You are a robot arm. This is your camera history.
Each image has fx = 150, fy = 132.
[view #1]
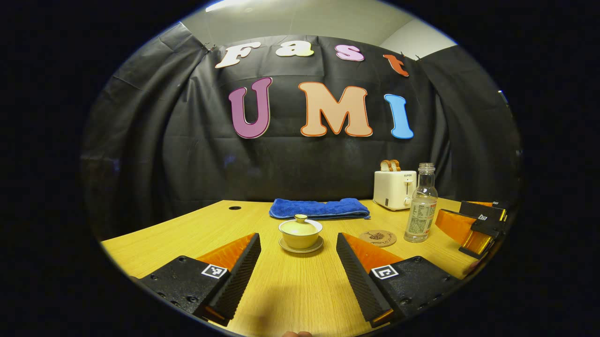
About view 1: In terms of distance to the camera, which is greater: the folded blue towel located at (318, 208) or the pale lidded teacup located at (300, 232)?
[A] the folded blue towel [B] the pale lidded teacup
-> A
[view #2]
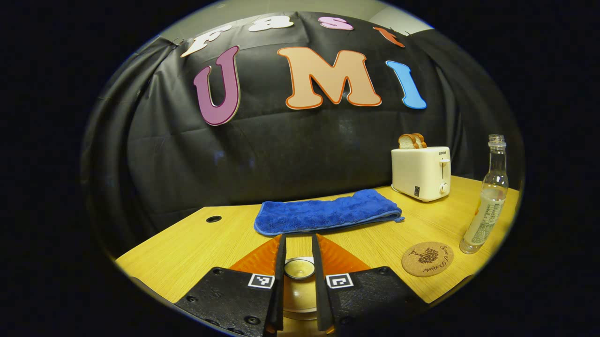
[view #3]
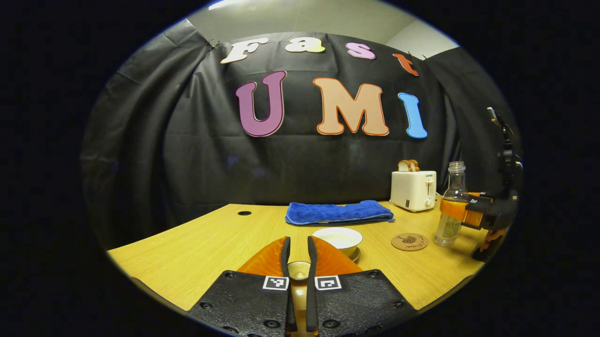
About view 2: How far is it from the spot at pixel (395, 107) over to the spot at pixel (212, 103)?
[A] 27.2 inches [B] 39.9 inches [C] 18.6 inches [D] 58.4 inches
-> A
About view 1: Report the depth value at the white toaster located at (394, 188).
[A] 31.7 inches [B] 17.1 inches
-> B
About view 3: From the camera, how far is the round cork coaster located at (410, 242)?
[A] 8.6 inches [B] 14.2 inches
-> A
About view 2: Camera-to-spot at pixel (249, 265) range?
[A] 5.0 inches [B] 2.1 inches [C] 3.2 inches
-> C
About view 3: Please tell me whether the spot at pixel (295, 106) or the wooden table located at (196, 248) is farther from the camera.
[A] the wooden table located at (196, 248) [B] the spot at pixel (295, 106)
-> B
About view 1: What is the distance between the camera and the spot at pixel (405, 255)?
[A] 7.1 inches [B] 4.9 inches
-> A
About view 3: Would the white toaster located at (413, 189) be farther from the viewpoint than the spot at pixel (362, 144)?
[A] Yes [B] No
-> B
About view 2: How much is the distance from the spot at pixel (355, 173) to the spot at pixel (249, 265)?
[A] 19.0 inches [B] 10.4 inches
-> A
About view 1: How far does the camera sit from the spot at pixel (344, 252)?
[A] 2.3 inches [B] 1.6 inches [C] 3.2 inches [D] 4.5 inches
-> D
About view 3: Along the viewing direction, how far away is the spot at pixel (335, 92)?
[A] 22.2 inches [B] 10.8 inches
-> A
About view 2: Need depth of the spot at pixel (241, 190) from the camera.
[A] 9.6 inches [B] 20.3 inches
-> B
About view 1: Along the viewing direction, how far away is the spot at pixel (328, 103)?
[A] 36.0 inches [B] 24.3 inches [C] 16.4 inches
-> B
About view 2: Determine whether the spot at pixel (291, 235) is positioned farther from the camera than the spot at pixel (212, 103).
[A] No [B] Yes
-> A
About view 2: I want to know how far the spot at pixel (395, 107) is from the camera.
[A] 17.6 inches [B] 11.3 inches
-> A
